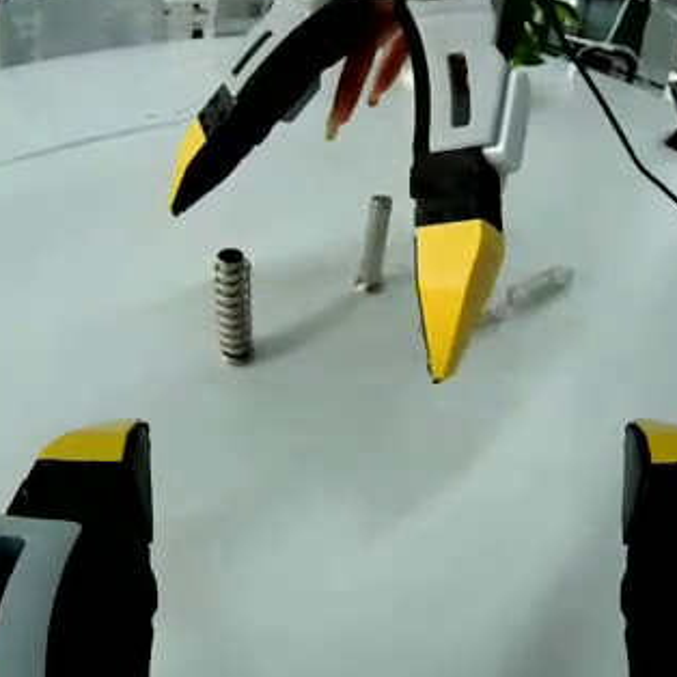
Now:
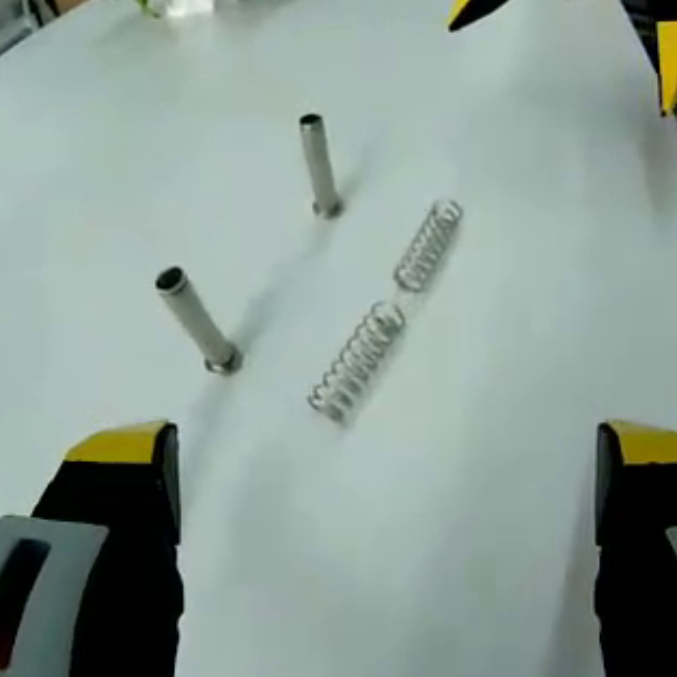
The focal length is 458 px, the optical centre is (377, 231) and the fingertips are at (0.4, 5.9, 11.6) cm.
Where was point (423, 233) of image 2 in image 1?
[535, 281]
